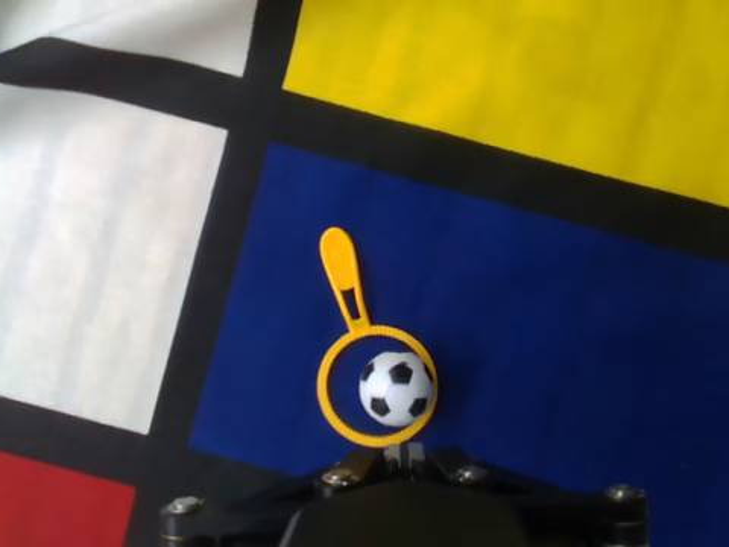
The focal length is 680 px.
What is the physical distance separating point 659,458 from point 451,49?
230 mm

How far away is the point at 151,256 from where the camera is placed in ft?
1.173

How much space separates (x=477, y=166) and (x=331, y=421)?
14.8 centimetres

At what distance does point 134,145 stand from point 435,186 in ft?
0.504

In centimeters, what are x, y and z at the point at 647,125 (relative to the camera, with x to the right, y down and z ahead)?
(14.1, -7.4, 33.4)

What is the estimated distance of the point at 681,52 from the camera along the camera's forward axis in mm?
332

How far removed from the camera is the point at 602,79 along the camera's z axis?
0.336 m

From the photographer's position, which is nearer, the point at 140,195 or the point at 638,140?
the point at 638,140

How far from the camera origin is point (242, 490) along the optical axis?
1.161 feet

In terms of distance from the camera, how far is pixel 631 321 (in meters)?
0.335

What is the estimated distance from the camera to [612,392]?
33.6cm

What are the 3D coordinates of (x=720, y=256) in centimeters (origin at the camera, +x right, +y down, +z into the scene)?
(17.7, -0.9, 33.0)

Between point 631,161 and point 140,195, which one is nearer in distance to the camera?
point 631,161

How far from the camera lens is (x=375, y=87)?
347 mm

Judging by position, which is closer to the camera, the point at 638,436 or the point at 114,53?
the point at 638,436

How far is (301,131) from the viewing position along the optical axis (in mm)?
350

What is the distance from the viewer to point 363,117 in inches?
13.67

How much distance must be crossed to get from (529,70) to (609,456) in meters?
0.198

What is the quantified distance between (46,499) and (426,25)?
1.006 ft

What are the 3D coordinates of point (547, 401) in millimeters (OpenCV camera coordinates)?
(92, 64, 339)

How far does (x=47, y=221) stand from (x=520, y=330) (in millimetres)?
245
